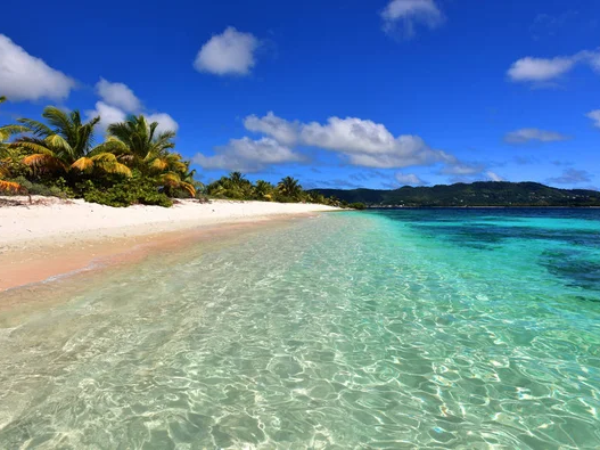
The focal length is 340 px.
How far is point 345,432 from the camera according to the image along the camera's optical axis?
3.34 metres

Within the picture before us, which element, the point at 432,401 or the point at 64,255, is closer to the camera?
the point at 432,401

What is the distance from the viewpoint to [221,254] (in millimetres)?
13358

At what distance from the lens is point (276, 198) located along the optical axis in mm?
79224

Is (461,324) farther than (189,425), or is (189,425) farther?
(461,324)

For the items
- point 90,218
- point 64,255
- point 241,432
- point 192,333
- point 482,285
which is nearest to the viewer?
point 241,432

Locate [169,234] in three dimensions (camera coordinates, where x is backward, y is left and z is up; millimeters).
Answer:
(-20067, 7798, -552)

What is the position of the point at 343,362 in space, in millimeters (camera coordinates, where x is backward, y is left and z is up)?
(-4741, -605, -1934)

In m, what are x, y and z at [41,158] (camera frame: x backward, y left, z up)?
(-22.70, 17.44, 4.44)

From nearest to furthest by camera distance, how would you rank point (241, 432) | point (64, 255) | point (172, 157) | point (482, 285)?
point (241, 432) → point (482, 285) → point (64, 255) → point (172, 157)

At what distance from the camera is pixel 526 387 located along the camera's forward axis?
4.15m

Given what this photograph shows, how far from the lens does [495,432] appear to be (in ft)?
11.0

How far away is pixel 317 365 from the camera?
4668 millimetres

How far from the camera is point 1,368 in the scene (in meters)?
4.24

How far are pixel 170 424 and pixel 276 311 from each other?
11.6 feet

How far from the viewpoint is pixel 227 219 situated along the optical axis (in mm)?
34679

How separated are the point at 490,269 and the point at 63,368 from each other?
38.7 feet

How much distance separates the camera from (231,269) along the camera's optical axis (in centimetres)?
1058

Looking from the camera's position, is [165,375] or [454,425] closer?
[454,425]

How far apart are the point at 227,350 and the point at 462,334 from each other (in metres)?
3.90

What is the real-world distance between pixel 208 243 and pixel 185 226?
9.56m

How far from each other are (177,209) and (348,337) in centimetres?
2895

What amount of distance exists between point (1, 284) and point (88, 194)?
59.9 ft
